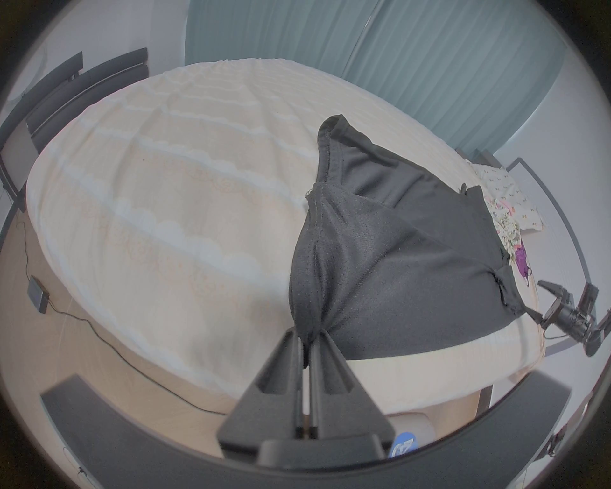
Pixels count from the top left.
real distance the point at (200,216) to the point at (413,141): 60.0 centimeters.
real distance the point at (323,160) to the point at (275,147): 5.6 centimeters.
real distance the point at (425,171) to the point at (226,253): 35.9 centimeters.
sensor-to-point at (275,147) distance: 16.7 centimeters.
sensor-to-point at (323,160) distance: 17.0 centimeters.
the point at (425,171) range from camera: 26.1 centimeters.
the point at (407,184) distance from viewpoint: 20.7 centimeters.
